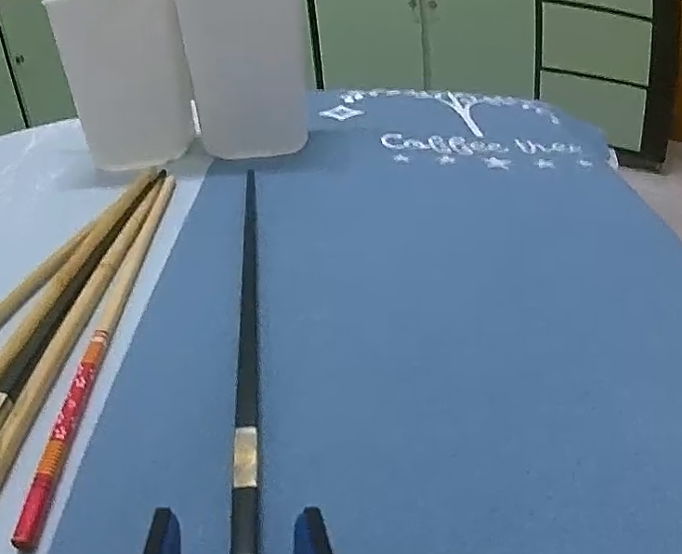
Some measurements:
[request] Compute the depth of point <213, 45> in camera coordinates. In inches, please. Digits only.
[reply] 12.1
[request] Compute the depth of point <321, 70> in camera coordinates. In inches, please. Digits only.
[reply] 75.1
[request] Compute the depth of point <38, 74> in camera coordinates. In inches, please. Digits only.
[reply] 70.8
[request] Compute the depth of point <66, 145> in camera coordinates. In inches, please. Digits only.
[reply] 16.3
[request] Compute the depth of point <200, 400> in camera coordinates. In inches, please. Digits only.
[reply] 6.5
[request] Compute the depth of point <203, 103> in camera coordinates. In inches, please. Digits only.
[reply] 13.0
